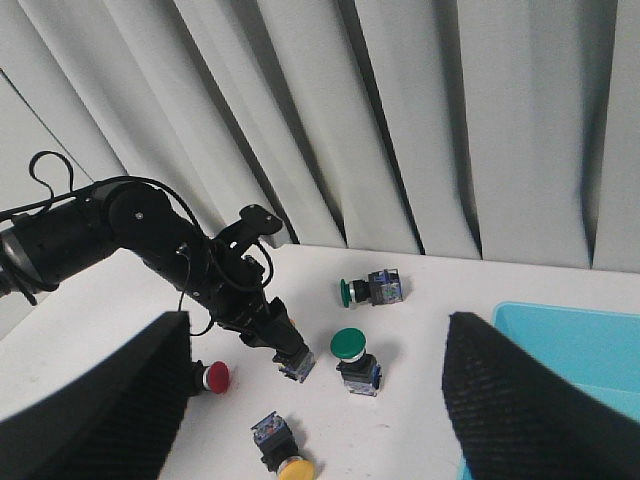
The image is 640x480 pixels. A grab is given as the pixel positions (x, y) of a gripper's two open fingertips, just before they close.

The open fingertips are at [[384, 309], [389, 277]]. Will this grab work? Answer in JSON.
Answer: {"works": true}

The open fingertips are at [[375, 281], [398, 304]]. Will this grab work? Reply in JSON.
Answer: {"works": false, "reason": "blocked"}

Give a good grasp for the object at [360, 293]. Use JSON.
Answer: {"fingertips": [[342, 310], [404, 281]]}

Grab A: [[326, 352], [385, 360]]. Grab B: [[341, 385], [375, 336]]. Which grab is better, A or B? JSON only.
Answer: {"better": "B", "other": "blocked"}

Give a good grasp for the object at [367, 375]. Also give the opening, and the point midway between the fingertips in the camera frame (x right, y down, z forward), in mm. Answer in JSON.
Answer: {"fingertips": [[338, 391], [370, 328]], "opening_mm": 83, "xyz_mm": [42, 142, 538]}

